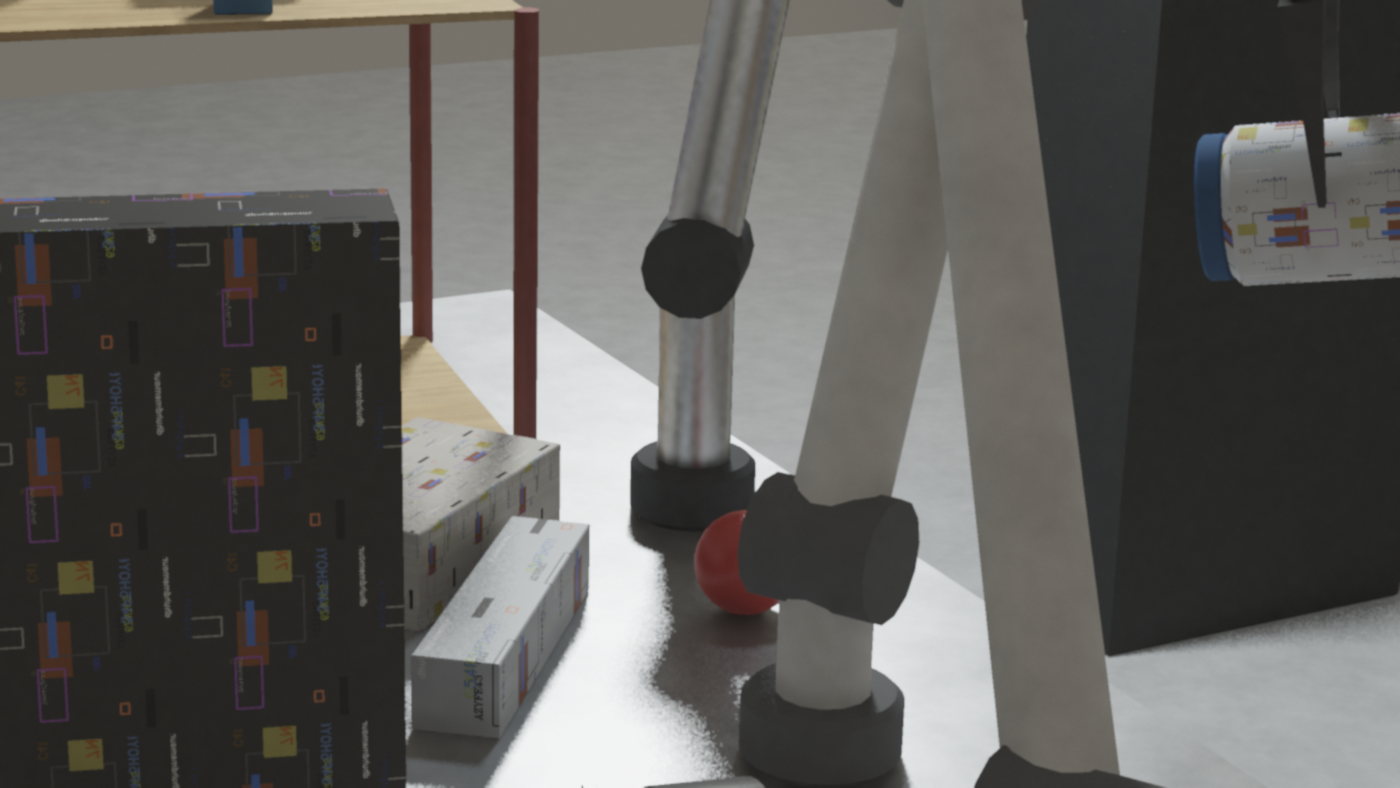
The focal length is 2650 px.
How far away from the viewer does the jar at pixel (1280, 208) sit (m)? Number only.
1.44
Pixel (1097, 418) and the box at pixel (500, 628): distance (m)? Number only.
2.05
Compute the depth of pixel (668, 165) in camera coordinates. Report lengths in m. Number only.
5.68
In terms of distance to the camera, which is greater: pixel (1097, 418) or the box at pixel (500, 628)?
pixel (1097, 418)
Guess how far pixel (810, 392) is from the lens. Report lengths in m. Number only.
4.28
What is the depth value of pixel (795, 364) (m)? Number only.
4.41
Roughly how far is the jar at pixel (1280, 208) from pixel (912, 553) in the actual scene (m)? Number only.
0.33
